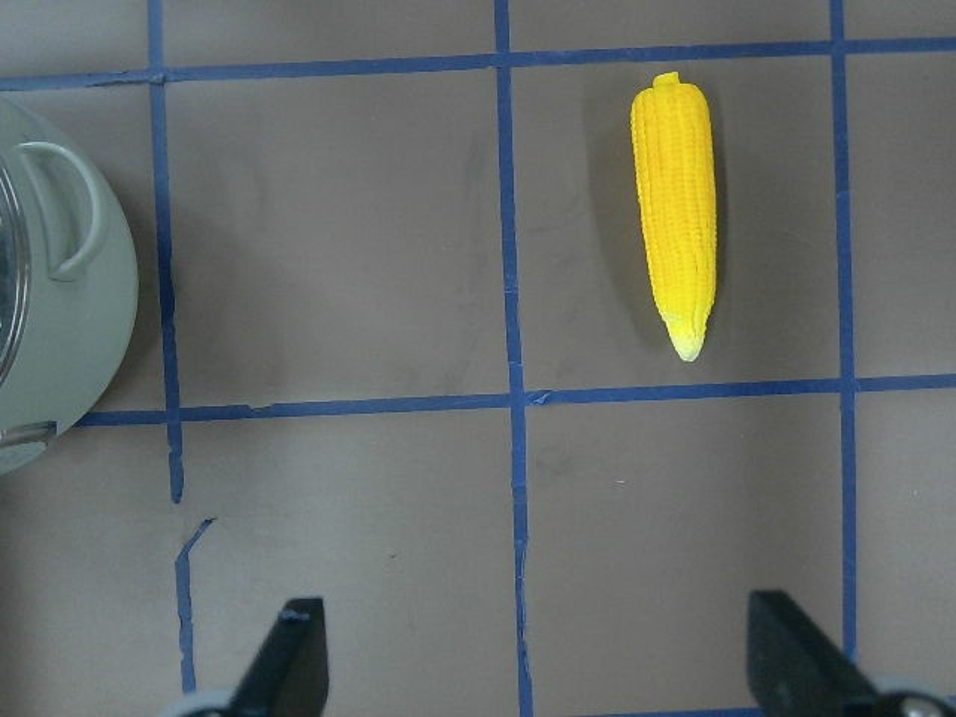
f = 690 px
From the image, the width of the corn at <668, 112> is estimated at 0.047 metres.
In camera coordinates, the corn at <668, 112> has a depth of 0.440 metres.
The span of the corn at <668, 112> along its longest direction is 0.187 metres.
